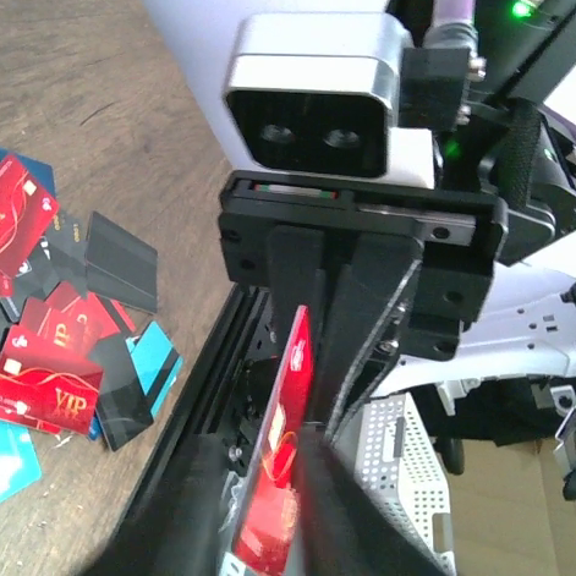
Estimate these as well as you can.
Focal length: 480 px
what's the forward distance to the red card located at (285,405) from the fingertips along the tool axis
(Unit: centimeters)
1.6 cm
